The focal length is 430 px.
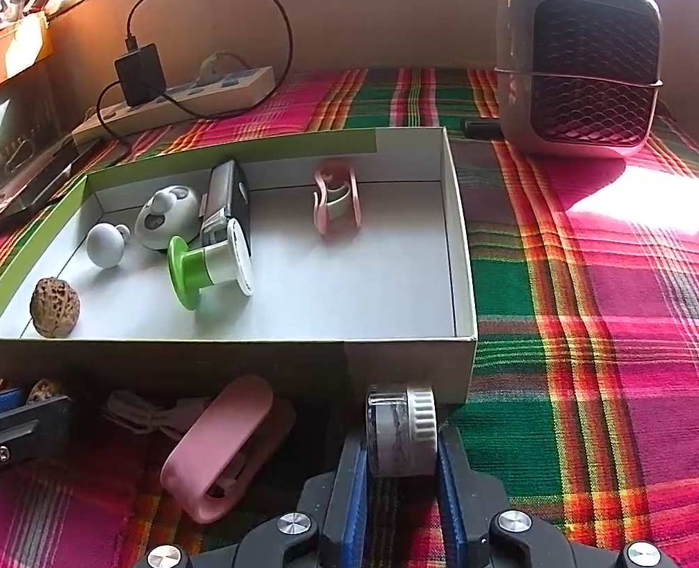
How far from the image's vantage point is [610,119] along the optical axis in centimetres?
22.6

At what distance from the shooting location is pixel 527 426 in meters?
0.13

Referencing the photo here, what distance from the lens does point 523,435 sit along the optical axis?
0.12 metres

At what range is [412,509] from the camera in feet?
0.37

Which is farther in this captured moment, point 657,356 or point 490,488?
point 657,356

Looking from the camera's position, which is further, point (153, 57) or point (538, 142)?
point (153, 57)

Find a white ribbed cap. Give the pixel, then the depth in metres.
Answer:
(421, 427), 0.105 metres

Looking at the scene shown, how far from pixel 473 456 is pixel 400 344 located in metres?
0.04

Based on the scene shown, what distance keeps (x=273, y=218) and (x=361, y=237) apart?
53mm

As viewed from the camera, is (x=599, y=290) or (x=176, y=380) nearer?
(x=176, y=380)

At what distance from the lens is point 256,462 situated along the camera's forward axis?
122 millimetres

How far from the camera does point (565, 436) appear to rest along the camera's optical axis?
4.77 inches

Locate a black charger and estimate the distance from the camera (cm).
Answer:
(142, 71), 39.5 cm

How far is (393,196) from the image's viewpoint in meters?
0.23

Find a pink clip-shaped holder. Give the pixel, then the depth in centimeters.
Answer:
(225, 445), 11.1 centimeters

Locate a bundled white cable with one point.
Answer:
[145, 414]

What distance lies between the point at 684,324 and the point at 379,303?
0.14m

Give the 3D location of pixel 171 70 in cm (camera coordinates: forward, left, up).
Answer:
(49.2, 24.7, 29.4)

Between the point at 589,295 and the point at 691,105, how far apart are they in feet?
1.51

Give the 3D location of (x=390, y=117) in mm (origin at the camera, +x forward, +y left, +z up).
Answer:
(332, -31, 138)

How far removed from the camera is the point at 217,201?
0.20 m

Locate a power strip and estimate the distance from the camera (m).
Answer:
[180,102], 0.395 m

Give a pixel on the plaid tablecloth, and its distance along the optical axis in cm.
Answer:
(677, 355), 13.4 cm
